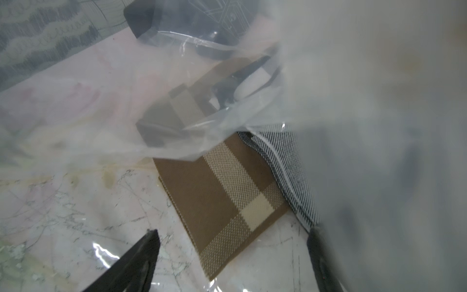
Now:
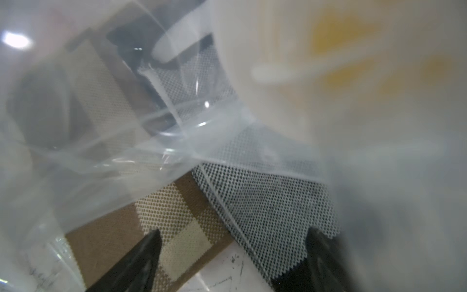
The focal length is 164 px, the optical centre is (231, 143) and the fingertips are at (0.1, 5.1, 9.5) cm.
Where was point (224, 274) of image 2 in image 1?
[287, 235]
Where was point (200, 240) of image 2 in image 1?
[266, 206]
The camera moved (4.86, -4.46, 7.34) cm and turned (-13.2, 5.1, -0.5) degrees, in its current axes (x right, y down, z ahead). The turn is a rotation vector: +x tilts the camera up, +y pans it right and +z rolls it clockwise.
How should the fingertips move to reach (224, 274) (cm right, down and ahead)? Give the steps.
Same point in image 1: (287, 235)
Lens distortion: small
With the camera's turn undone = (287, 235) rotated by (13.2, -5.1, 0.5) degrees = (266, 189)
Shift in y = 189 - 274 = -85 px
Pixels from centre = 189 - 143 = 46 px
Depth = (focal length · move down - pixels from centre · move ahead) / shift = (164 · (-4.46) - 46 · 7.34) / (-85) = (-731.44 - 337.64) / (-85) = -1069.08 / (-85) = 12.6 cm
Right of the camera ≈ -0.5 cm
Down from the camera ≈ 9.4 cm
Offset = (right, down, depth) - fingertips = (-0.5, 9.4, 12.6) - (0.1, 5.1, 9.5) = (-0.6, 4.3, 3.1) cm
Would the fingertips close on that exact spot? no
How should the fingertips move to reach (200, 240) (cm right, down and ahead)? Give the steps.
Same point in image 1: (266, 206)
Lens distortion: small
With the camera's turn undone = (266, 206) rotated by (13.2, -5.1, 0.5) degrees = (249, 165)
Shift in y = 165 - 240 = -75 px
Pixels from centre = 165 - 143 = 22 px
Depth = (focal length · move down - pixels from centre · move ahead) / shift = (164 · (-4.46) - 22 · 7.34) / (-75) = (-731.44 - 161.48) / (-75) = -892.92 / (-75) = 11.9 cm
Right of the camera ≈ -2.2 cm
Down from the camera ≈ 6.6 cm
Offset = (right, down, depth) - fingertips = (-2.2, 6.6, 11.9) - (0.1, 5.1, 9.5) = (-2.3, 1.5, 2.4) cm
Would the fingertips close on that exact spot? no
